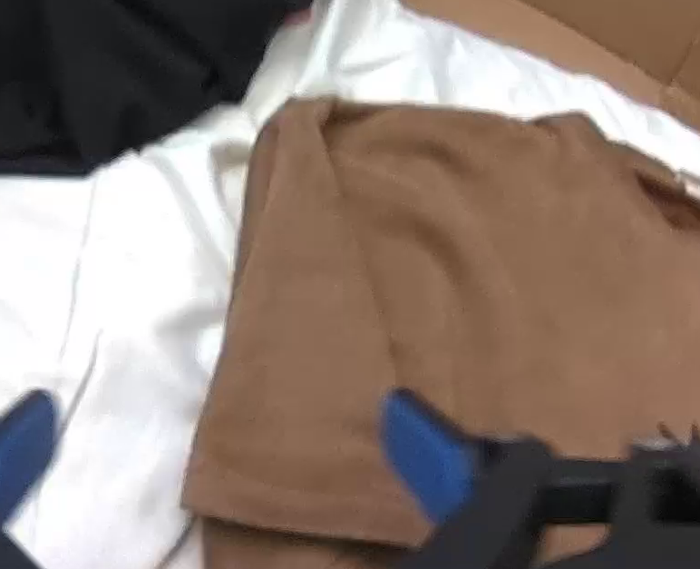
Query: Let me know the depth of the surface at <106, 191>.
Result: The camera is 25.0 cm from the surface at <106, 191>.
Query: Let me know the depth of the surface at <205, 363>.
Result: It's 23.1 cm away.
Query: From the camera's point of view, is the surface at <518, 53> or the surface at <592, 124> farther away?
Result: That would be the surface at <518, 53>.
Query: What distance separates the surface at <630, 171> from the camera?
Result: 37.1 cm, roughly.
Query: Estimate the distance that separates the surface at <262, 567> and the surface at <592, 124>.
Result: Roughly 30.6 cm in a straight line.
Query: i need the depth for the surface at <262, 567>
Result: About 19.5 cm from the camera.
